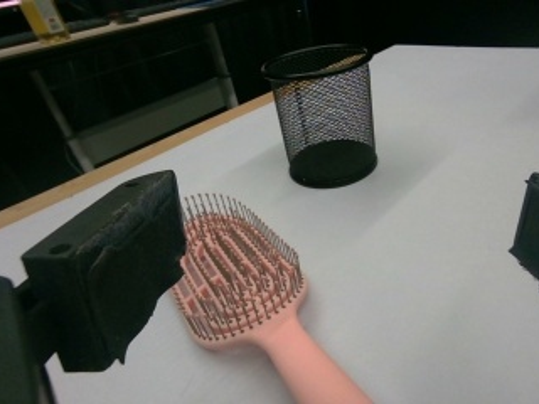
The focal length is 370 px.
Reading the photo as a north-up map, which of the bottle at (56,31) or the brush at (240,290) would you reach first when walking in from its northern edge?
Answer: the bottle
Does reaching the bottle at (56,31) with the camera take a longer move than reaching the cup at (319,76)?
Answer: yes
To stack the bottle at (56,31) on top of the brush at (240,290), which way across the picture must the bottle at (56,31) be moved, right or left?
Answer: right
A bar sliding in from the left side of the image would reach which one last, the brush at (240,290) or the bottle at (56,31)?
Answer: the brush
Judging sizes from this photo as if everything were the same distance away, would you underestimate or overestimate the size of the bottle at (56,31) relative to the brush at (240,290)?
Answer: underestimate
